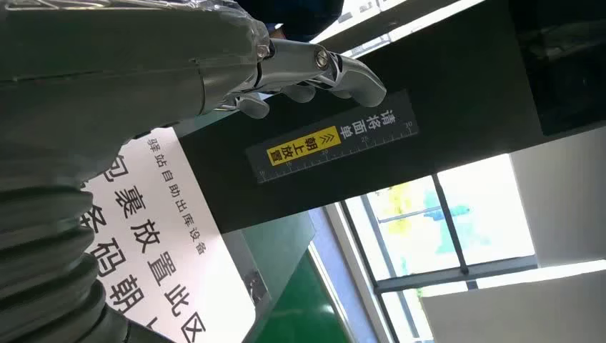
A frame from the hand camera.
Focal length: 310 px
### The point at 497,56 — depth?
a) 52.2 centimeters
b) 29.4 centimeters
b

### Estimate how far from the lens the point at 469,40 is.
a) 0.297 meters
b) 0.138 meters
a

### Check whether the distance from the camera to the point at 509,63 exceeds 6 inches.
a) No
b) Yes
b

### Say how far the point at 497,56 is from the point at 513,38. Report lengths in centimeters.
1.9 centimeters

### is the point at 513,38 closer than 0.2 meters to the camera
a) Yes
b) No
b

